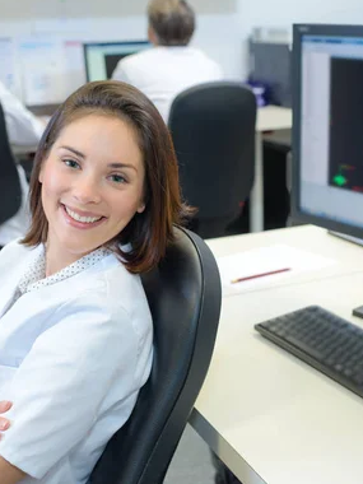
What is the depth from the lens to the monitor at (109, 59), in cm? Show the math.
Opposite edges: (82, 48), (149, 45)
Actual size parallel to the image plane ≈ 31.7 cm
Apparent size = √((149 − 82)² + (48 − 45)²) = 67 px
Focal length ≈ 760 px
Depth = focal length × actual size ÷ apparent size = 760 × 31.7 ÷ 67 = 359.6 cm
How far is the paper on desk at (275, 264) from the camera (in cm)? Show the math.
Opposite edges: (222, 284), (333, 261)
Actual size parallel to the image plane ≈ 23.1 cm
Apparent size = √((333 − 222)² + (284 − 261)²) = 113 px
Depth = focal length × actual size ÷ apparent size = 760 × 23.1 ÷ 113 = 155.4 cm
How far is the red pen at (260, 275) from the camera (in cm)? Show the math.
Opposite edges: (230, 282), (290, 268)
Actual size parallel to the image plane ≈ 12.0 cm
Apparent size = √((290 − 230)² + (282 − 268)²) = 62 px
Depth = focal length × actual size ÷ apparent size = 760 × 12.0 ÷ 62 = 147.1 cm
